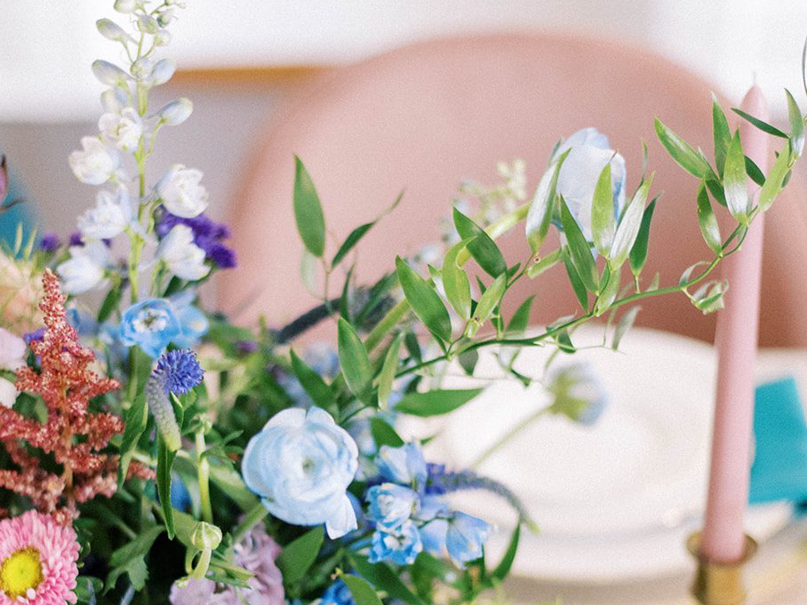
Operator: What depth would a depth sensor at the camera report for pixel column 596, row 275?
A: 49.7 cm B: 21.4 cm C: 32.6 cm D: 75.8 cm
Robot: D
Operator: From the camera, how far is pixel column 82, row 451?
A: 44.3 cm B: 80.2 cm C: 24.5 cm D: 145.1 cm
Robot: B
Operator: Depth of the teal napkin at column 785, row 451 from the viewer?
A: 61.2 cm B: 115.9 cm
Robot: B
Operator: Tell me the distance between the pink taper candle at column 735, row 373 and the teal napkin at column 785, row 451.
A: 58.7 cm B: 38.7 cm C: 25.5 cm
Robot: C
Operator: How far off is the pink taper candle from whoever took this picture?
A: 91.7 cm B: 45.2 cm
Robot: A
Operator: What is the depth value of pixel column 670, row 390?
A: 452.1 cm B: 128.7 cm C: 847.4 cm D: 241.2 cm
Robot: B
